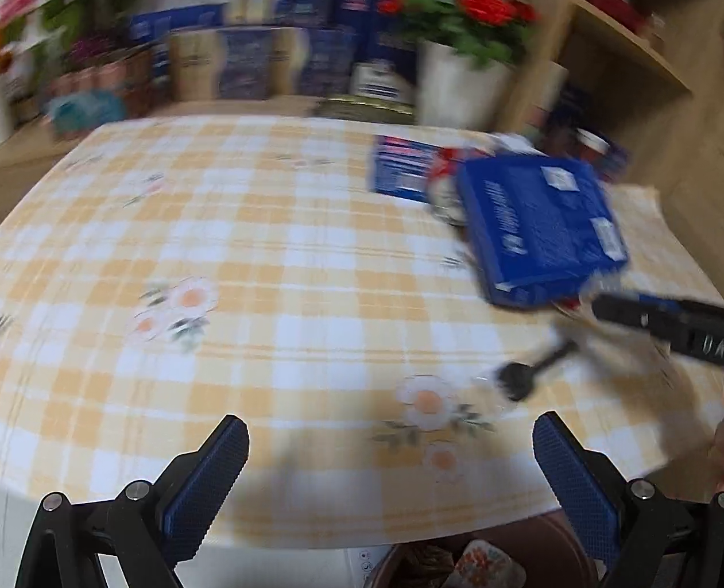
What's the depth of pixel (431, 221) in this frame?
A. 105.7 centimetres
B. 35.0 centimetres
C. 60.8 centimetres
B
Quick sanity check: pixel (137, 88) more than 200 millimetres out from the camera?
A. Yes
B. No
A
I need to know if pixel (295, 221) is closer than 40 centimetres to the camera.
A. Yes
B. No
A
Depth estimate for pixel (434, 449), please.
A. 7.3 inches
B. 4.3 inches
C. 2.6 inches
A
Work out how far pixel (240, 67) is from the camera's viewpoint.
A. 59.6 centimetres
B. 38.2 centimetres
A
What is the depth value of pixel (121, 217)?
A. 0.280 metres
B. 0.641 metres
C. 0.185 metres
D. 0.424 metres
A
